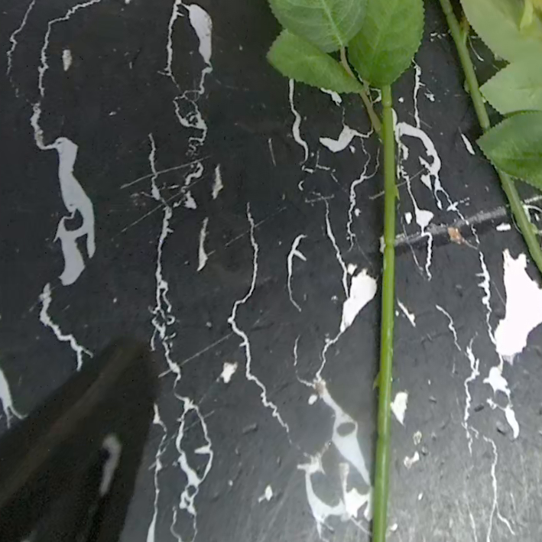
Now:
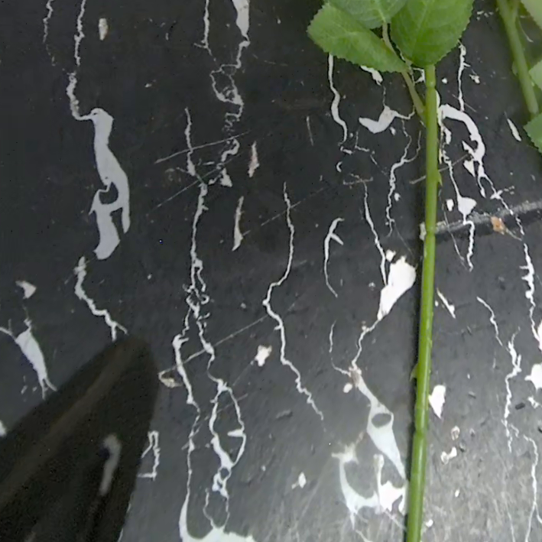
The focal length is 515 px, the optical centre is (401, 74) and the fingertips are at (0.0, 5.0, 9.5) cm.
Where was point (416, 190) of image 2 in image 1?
[375, 205]
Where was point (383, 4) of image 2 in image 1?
[340, 29]
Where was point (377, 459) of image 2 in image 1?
[342, 467]
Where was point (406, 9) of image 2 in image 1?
[362, 33]
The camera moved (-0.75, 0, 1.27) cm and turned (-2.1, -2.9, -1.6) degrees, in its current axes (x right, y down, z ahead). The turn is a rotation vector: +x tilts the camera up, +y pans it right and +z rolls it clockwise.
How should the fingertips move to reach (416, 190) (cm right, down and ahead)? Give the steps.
Same point in image 1: (375, 205)
Lens distortion: small
Corrected for the turn = (375, 205) rotated by (2.1, 2.9, 1.6) degrees = (398, 185)
Parallax in x = 398 - 416 = -18 px
Pixels from centre = 398 - 401 = -3 px
Depth = (focal length * move right - pixels from centre * move ahead) / parallax = (515 * (-0.75) - (-3) * 1.27) / (-18) = (-386.25 - (-3.81)) / (-18) = -382.44 / (-18) = 21.2 cm
Right of the camera ~ 0.6 cm
Down from the camera ~ 4.5 cm
Offset = (right, down, depth) - fingertips = (0.6, 4.5, 21.2) - (0.0, 5.0, 9.5) = (0.6, -0.5, 11.7) cm
Between the fingers? no
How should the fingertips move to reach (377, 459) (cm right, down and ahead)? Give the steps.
Same point in image 1: (342, 467)
Lens distortion: small
Corrected for the turn = (342, 467) rotated by (2.1, 2.9, 1.6) degrees = (359, 435)
Parallax in y = 435 - 459 = -24 px
Pixels from centre = 435 - 74 = 361 px
Depth = (focal length * move down - pixels from centre * move ahead) / parallax = (515 * 0 - 361 * 1.27) / (-24) = (0 - 458.47) / (-24) = -458.47 / (-24) = 19.1 cm
Right of the camera ~ -0.9 cm
Down from the camera ~ 13.4 cm
Offset = (right, down, depth) - fingertips = (-0.9, 13.4, 19.1) - (0.0, 5.0, 9.5) = (-0.9, 8.4, 9.6) cm
Between the fingers? no
